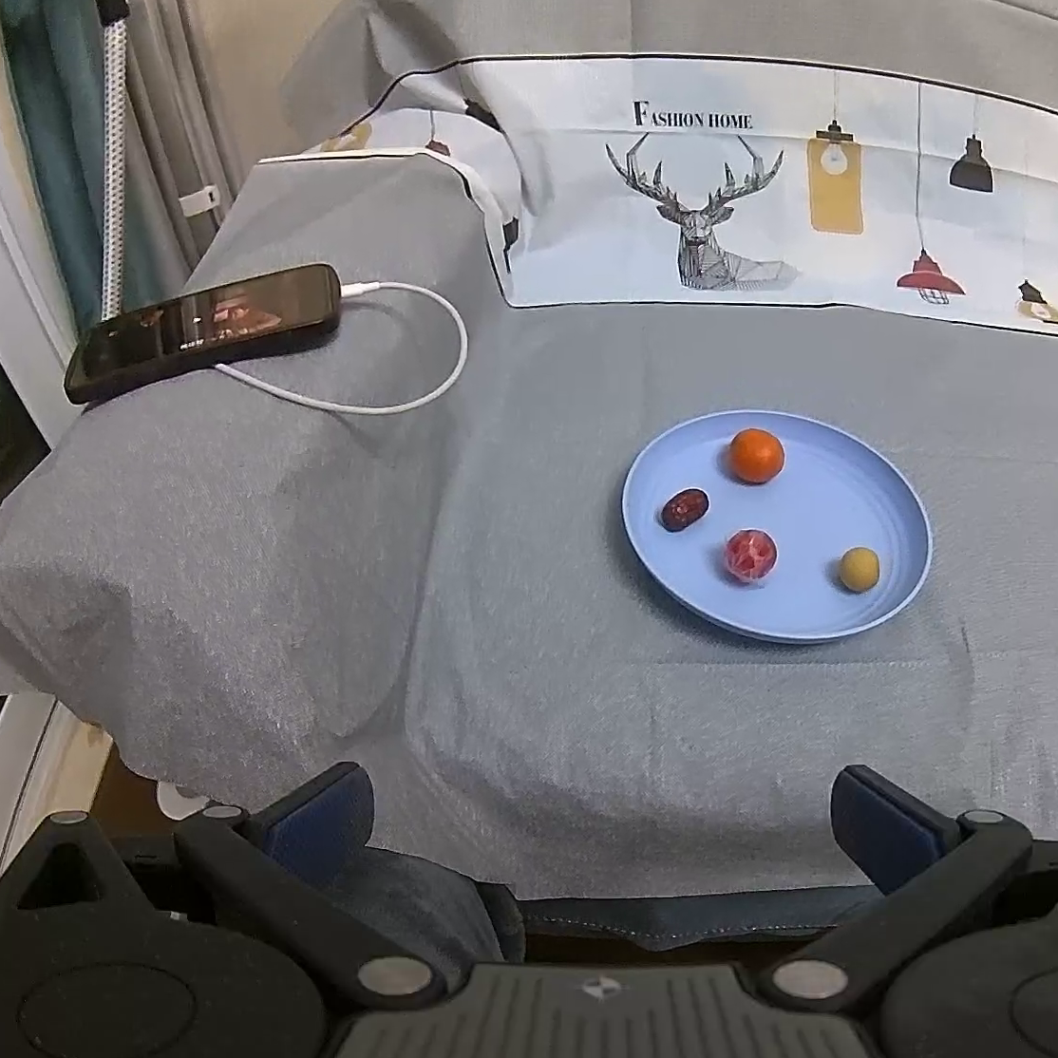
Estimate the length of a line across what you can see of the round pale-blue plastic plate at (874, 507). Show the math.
Real size ~ 20.2 cm
Opposite edges: (621, 492), (930, 562)
Size in the image = sqrt((930 - 621)**2 + (562 - 492)**2) = 317 px
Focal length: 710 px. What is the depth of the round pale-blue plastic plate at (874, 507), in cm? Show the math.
Distance = focal length * real size / size in the image = 710 * 20.2 / 317 = 45.2 cm
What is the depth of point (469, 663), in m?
0.397
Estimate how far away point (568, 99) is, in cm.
59.5
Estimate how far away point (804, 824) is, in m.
0.345
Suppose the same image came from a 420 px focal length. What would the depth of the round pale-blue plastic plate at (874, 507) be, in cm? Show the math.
Distance = focal length * real size / size in the image = 420 * 20.2 / 317 = 26.8 cm
